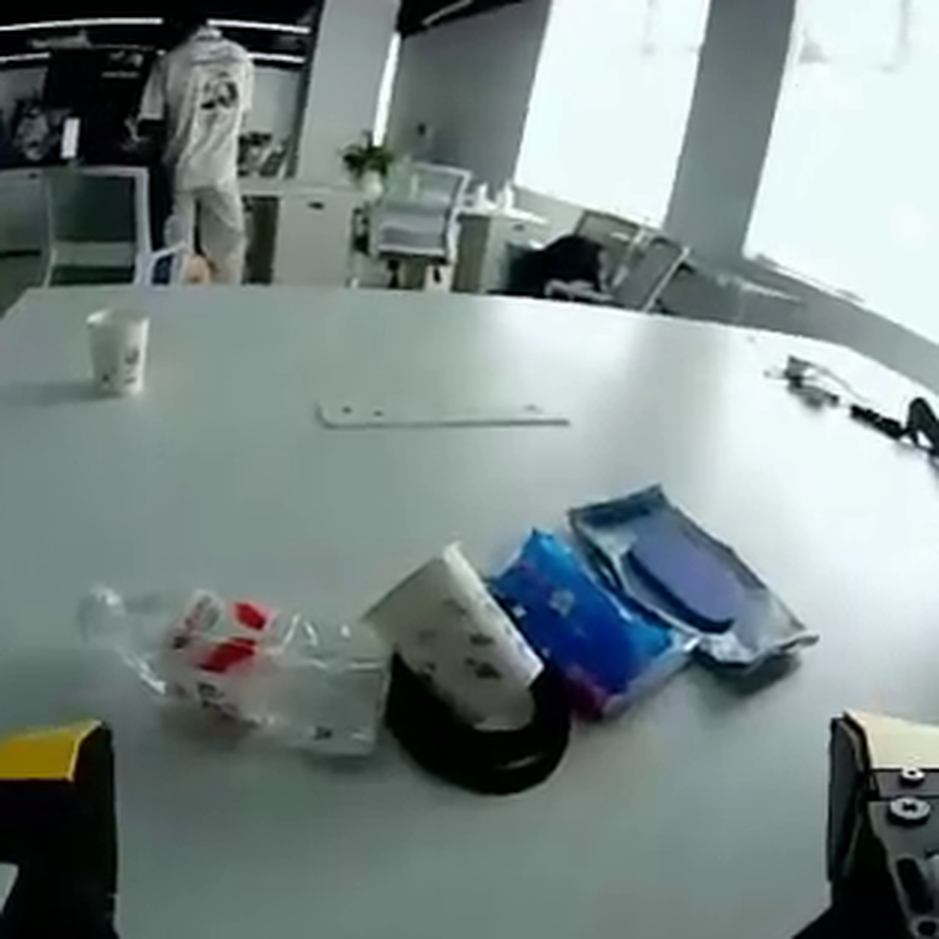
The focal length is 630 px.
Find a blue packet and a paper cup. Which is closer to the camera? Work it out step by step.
Blue packet: at (605, 650), depth ≈ 37.3 cm
Paper cup: at (453, 635), depth ≈ 30.5 cm
Comparison: 30.5 < 37.3
Closer: paper cup
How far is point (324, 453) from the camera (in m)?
0.582
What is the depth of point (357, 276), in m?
3.348
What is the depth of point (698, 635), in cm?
41.0
